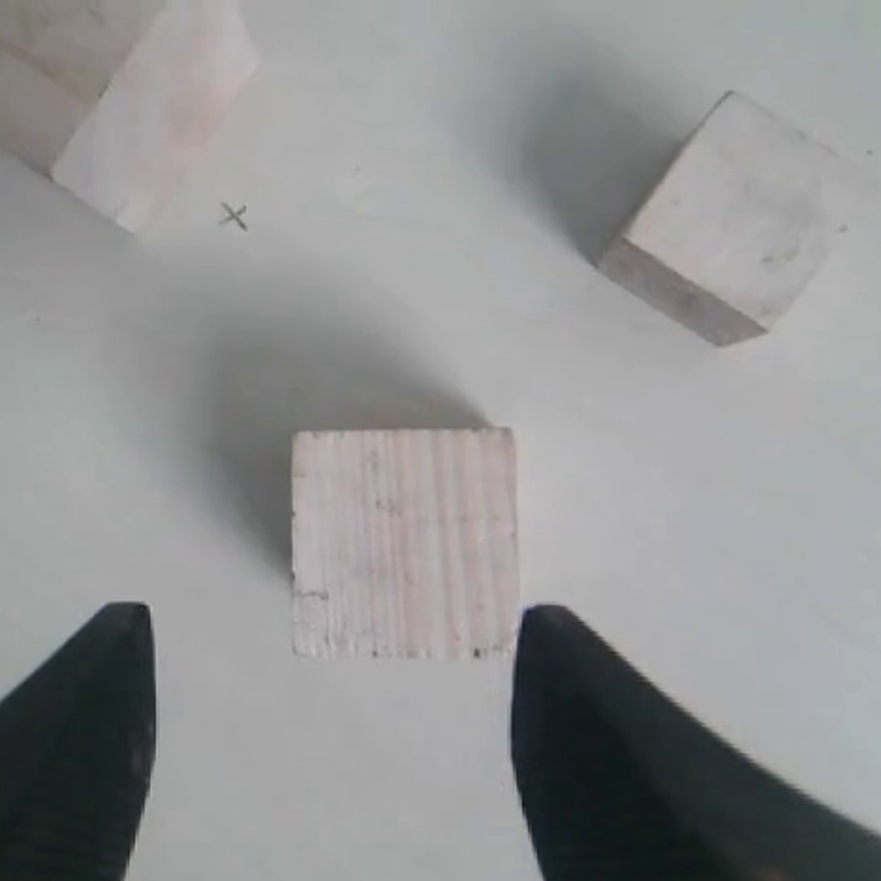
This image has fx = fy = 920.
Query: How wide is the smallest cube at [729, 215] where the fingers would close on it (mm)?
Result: 38mm
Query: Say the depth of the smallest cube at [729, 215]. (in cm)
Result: 20cm
